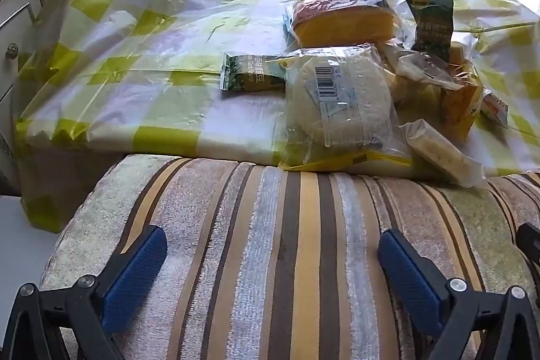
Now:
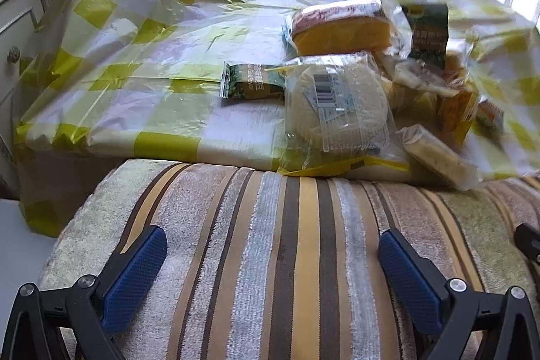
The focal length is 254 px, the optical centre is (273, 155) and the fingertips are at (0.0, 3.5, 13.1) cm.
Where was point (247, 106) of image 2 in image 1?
[247, 98]
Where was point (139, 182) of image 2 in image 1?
[138, 179]
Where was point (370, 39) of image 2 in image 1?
[372, 30]
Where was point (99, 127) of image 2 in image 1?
[98, 122]
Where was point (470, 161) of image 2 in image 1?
[474, 157]
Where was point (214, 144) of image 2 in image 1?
[214, 139]
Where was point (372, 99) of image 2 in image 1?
[375, 92]
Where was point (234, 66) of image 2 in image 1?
[234, 57]
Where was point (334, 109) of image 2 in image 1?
[336, 103]
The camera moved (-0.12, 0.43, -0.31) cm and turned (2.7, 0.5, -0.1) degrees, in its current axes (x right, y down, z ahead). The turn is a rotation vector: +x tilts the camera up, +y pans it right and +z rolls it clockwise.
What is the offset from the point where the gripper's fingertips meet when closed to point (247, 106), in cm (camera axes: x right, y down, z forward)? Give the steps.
Match in image 1: (247, 98)
Lens distortion: small
Corrected for the turn = (247, 98) rotated by (-2.7, -0.5, 0.1) degrees = (245, 110)
Disparity in y = 110 − 106 = 4 px, too small to triangulate
Depth by eye ≈ 21.9 cm
Right of the camera = (x − centre x) × depth / focal length = (247 − 273) × 21.9 / 254 = -2.2 cm
Down from the camera = (y − centre y) × depth / focal length = (106 − 155) × 21.9 / 254 = -4.2 cm
Offset = (right, down, depth) − fingertips = (-2.2, -4.2, 21.9) − (0.0, 3.5, 13.1) = (-2.2, -7.7, 8.8) cm
Between the fingers? no
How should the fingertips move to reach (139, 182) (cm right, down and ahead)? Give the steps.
Match in image 1: (138, 179)
Lens distortion: too large to triangulate
Depth by eye ≈ 14.6 cm
Right of the camera ≈ -8.6 cm
Down from the camera ≈ 1.7 cm
Offset = (right, down, depth) − fingertips = (-8.6, 1.7, 14.6) − (0.0, 3.5, 13.1) = (-8.6, -1.8, 1.5) cm
Between the fingers? no
